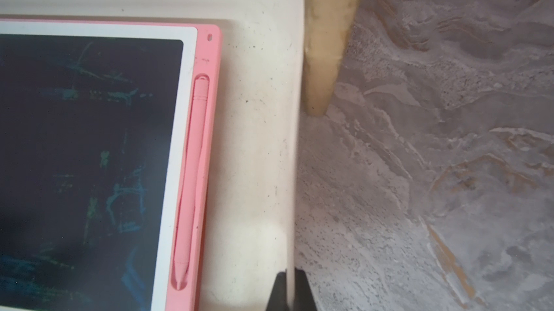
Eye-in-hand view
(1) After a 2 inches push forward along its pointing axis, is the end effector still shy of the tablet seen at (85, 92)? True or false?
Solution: True
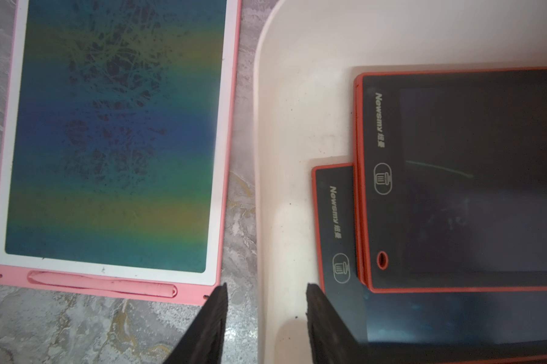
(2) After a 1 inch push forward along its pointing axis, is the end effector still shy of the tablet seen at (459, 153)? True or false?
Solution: True
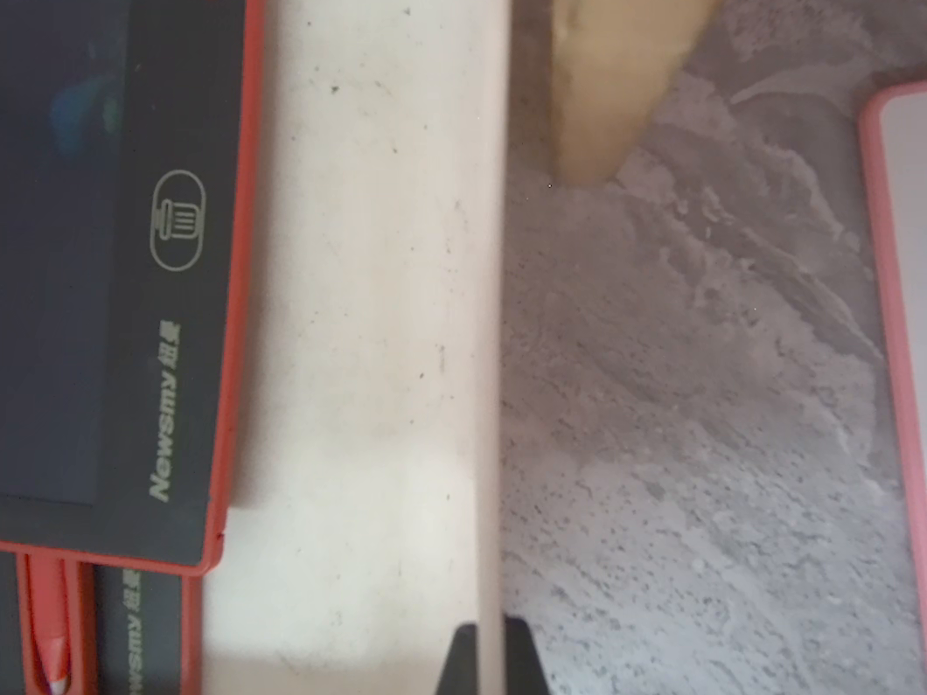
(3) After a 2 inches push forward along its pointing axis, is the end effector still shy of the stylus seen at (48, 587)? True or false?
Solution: False
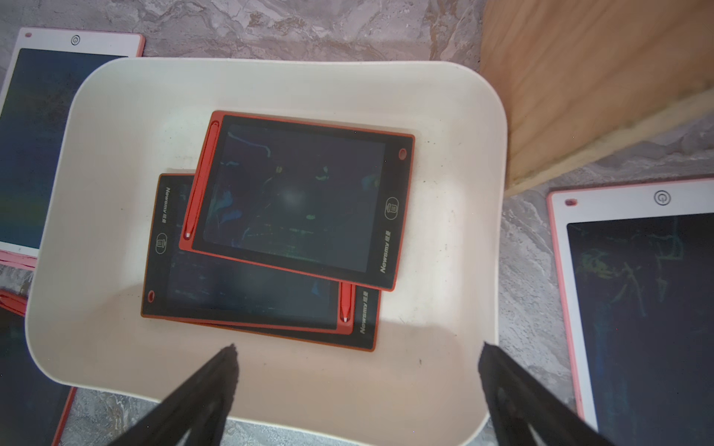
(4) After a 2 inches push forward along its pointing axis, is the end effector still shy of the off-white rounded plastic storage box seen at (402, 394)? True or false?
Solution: True
